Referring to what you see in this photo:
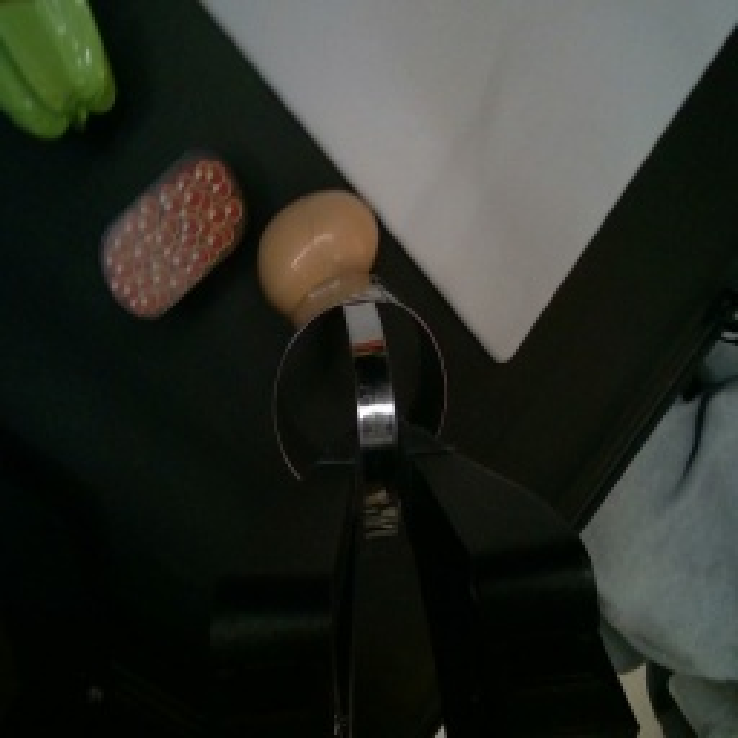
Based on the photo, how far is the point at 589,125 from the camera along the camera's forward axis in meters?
0.254

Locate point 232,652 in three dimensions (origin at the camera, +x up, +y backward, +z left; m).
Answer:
(-0.032, -0.069, 0.021)

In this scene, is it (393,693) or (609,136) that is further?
(393,693)

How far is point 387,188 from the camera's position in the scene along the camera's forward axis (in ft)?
0.806

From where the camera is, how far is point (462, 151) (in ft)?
0.813

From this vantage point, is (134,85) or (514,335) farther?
(514,335)

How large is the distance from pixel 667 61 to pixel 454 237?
142mm

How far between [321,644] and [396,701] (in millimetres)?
297

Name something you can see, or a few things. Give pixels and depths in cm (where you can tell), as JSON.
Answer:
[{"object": "round tan bun", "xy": [318, 252]}, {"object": "green pepper", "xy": [53, 67], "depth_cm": 17.2}, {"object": "larger metal ring", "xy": [364, 350]}]

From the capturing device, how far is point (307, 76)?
0.229 metres

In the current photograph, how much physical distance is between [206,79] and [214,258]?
0.070 m

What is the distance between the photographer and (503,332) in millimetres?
273

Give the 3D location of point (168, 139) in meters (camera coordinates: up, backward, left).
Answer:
(0.088, -0.225, 0.101)

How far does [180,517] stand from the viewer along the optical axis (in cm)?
27.1

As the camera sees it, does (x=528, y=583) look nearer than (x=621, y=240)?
Yes

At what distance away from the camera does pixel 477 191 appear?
0.253 m

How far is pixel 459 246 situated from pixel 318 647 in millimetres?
216

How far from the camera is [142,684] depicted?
0.939 feet
